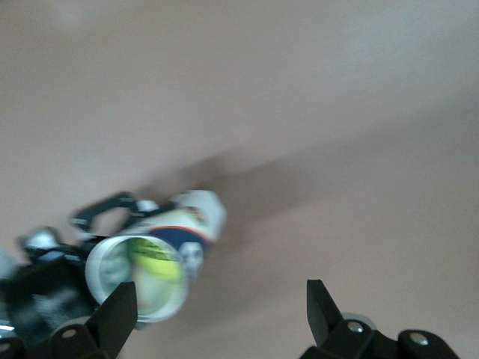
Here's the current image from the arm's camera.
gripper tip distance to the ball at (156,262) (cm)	12
